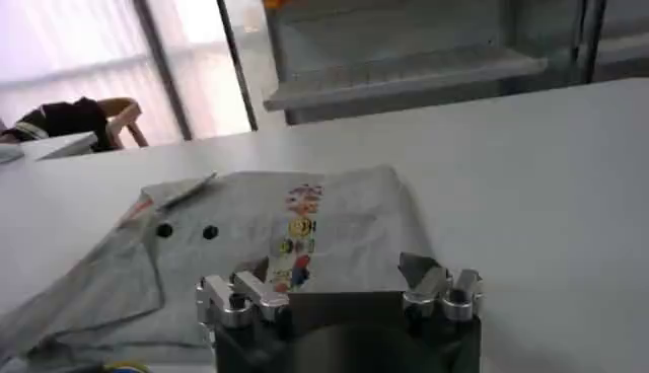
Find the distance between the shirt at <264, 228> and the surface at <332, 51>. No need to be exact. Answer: 133 cm
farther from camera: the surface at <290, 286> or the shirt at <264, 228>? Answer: the shirt at <264, 228>
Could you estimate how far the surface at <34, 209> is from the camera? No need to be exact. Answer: 49 cm
